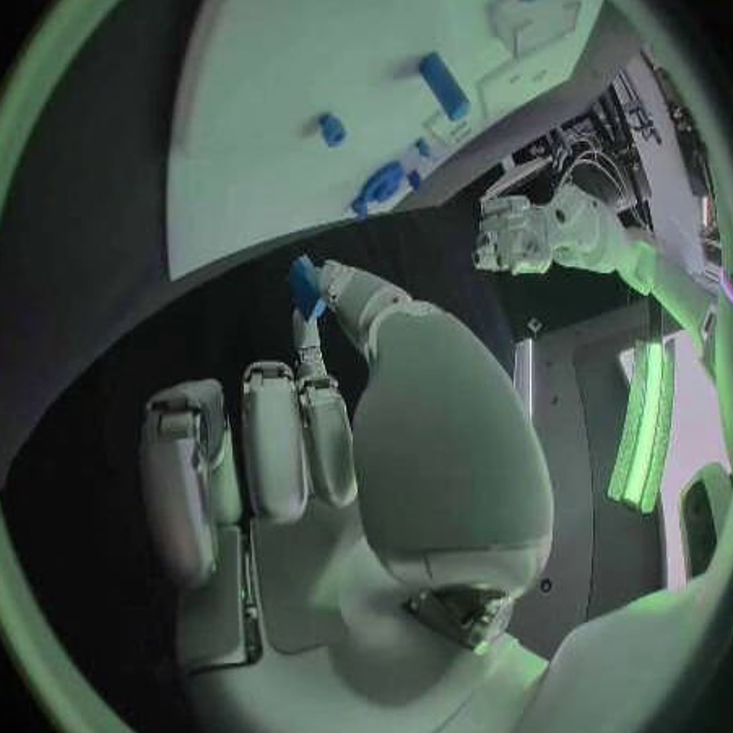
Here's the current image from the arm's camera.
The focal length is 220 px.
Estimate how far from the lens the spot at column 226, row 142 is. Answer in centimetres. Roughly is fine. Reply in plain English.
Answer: Roughly 7 centimeters.
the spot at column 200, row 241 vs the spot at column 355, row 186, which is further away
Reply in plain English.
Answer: The spot at column 355, row 186 is further.
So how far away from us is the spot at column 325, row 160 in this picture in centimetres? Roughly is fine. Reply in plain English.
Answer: Around 14 centimeters.
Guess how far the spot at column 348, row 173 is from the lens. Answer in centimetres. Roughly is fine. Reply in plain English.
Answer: Somewhere near 19 centimeters.
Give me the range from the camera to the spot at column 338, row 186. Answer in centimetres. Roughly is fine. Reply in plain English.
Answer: Close to 20 centimeters.
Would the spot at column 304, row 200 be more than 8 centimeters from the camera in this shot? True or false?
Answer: true
